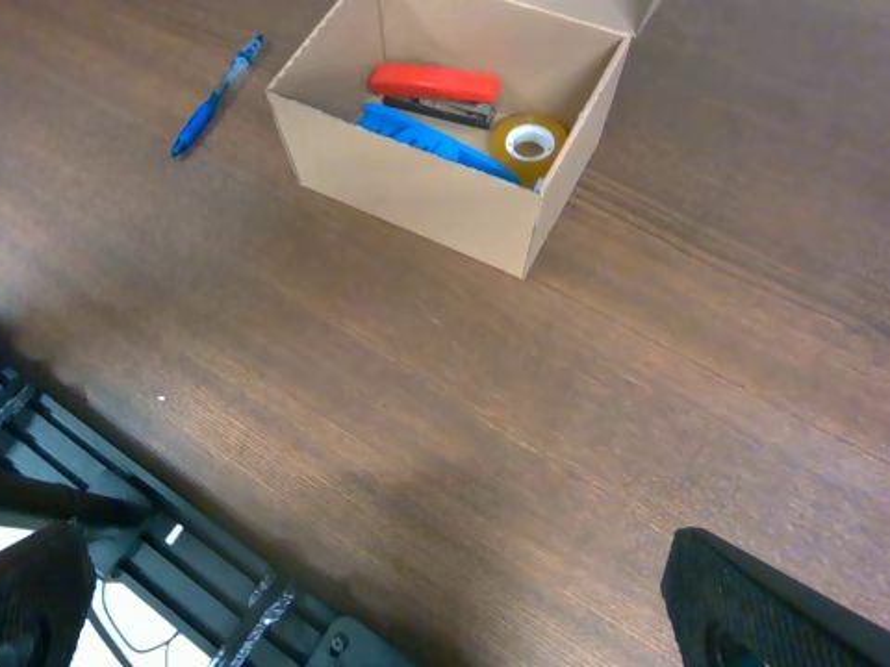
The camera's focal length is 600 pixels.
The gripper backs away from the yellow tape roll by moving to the left.
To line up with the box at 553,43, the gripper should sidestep right.
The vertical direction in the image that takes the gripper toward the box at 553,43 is up.
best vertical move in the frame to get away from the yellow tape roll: down
